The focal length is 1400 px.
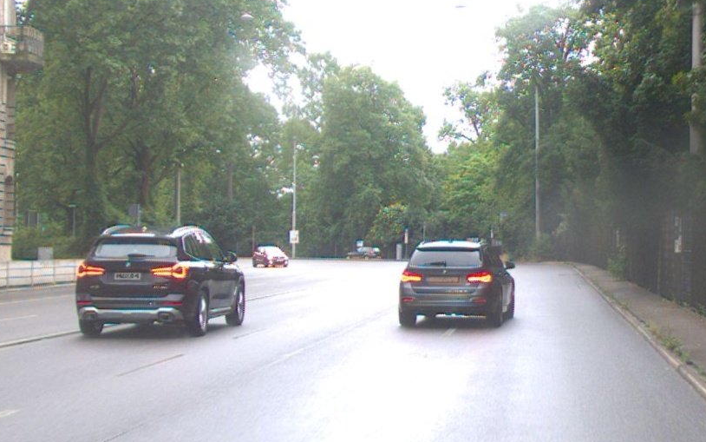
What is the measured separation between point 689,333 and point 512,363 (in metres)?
3.94

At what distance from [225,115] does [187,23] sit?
6.26 m

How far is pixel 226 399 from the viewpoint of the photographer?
43.8ft

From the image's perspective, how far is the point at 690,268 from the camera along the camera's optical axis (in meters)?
27.0

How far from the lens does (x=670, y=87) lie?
1257 inches

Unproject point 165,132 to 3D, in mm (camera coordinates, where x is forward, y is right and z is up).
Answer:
(79482, -10209, 4651)

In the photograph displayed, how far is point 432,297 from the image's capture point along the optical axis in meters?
23.4

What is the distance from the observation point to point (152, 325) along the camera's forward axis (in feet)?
69.1

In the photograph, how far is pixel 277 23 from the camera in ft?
266

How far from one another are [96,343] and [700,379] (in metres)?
9.51

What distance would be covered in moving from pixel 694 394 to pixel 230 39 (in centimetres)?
5940

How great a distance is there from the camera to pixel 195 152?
264ft

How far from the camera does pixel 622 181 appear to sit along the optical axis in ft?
112

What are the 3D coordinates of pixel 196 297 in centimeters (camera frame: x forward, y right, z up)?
(2169, -232, -110)

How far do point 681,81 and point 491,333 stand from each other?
9727 mm

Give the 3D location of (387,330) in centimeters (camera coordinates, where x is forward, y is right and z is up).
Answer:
(2317, 57, -171)

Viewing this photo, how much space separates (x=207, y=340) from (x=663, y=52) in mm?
14941

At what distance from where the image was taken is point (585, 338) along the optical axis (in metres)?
21.1
